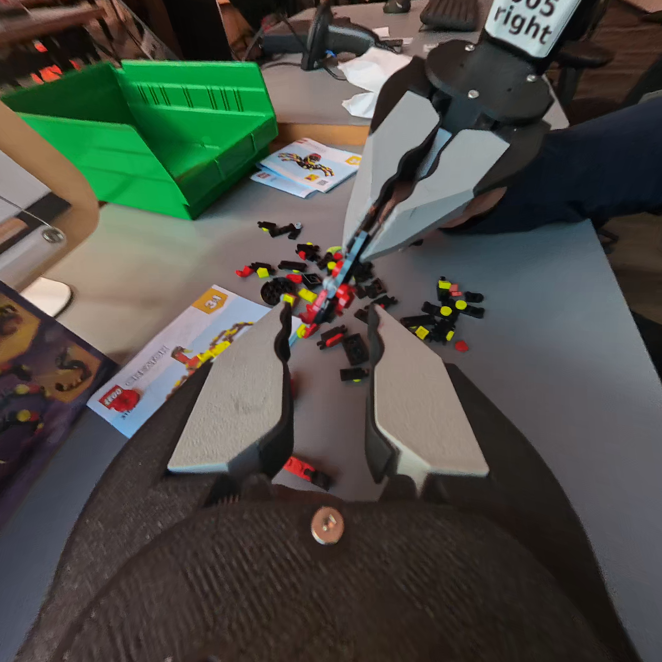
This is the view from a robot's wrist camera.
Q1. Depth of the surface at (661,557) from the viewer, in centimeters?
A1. 13.5 cm from the camera.

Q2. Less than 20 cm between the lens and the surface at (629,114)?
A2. no

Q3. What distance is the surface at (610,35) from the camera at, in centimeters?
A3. Depth: 309.4 cm.

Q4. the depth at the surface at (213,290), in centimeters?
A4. That's 26.3 cm.

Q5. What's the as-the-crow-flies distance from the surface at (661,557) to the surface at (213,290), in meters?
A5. Close to 0.335 m.

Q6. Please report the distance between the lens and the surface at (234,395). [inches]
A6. About 3.2 in.

